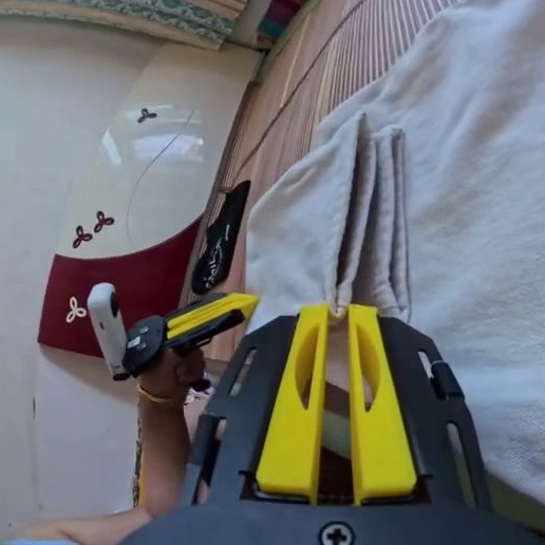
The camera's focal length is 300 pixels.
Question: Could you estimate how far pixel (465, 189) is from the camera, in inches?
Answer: around 8.4 inches

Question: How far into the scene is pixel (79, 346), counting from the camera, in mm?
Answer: around 1456 millimeters

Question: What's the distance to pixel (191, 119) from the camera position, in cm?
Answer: around 192.8 centimeters

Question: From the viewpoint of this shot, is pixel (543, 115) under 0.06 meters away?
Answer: no

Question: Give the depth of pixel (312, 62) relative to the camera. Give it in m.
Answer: around 0.888 meters

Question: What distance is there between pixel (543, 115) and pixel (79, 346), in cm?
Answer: around 188.9 centimeters

